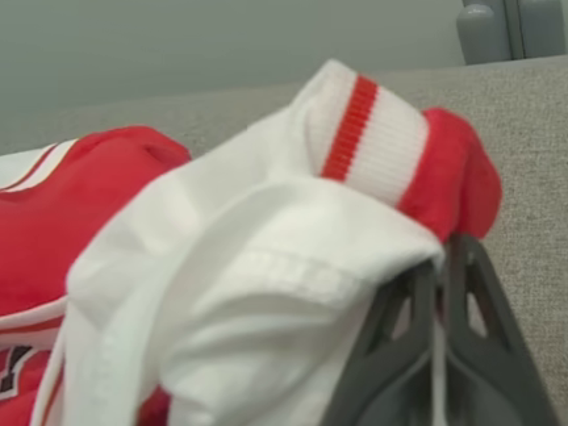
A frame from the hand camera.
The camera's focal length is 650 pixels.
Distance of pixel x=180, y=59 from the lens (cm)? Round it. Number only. 74
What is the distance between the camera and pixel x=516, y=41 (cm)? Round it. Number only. 60
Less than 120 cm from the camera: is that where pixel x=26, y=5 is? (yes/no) yes
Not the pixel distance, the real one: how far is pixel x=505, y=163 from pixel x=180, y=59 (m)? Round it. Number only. 0.56
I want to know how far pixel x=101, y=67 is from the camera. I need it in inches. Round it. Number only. 31
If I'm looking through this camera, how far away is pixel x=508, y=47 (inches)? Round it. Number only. 24
